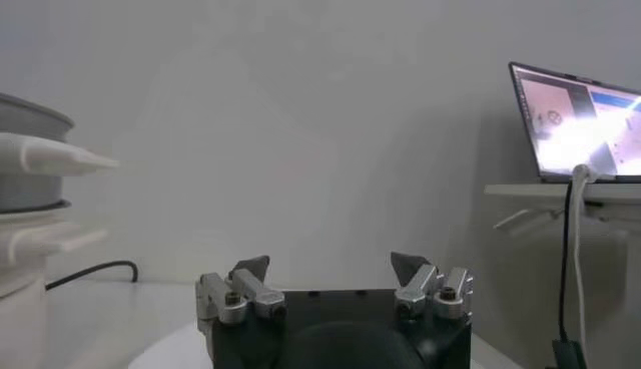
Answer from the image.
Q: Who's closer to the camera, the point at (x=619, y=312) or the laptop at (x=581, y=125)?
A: The laptop at (x=581, y=125) sits closer.
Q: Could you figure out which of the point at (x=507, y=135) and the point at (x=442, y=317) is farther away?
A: That would be the point at (x=507, y=135).
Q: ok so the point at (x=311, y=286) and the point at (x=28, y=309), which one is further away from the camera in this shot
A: The point at (x=311, y=286) is the farther one.
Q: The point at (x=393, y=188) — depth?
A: That's 64.2 cm.
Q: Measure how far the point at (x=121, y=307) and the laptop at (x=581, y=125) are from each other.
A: Looks like 83.3 cm.
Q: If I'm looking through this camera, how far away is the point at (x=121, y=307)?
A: Somewhere near 44.0 cm.
